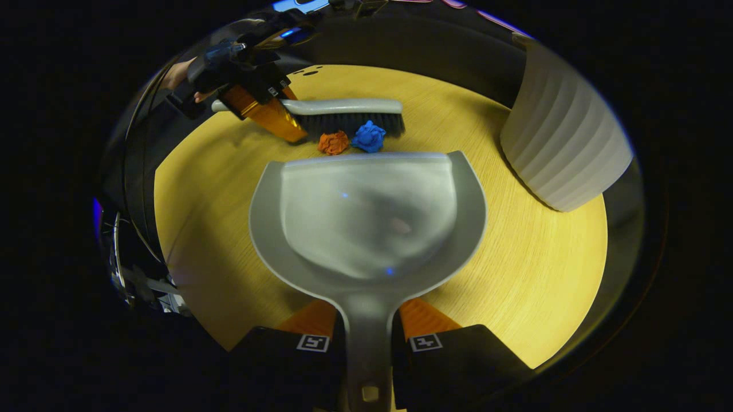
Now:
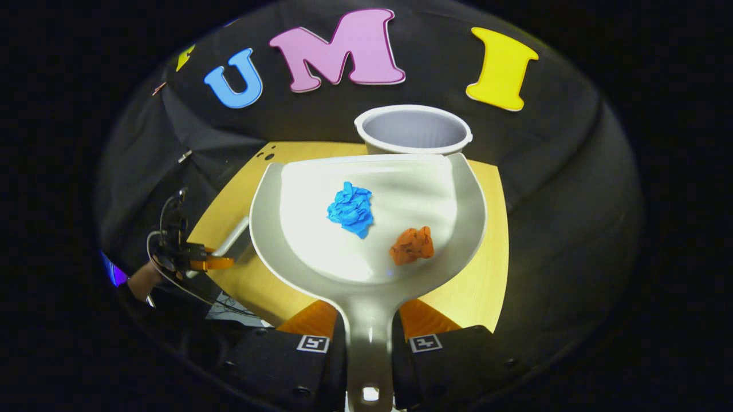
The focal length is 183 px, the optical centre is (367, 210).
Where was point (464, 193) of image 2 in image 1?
moved
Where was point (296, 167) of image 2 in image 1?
moved
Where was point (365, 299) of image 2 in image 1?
moved
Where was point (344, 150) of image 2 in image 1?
[427, 77]
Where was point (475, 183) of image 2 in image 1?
moved
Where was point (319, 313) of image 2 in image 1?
on the gripper
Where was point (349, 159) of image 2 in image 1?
moved
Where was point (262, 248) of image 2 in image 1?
moved
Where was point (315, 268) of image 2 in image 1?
moved
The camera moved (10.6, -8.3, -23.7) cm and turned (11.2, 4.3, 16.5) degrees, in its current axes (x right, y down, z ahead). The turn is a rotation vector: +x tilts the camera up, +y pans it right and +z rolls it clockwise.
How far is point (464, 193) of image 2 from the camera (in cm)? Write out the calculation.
Match in image 1: it moved, so can't triangulate
Depth by eye ≈ 14.2 cm
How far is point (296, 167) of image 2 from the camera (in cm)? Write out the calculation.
Match in image 1: it moved, so can't triangulate
Depth by eye ≈ 17.5 cm
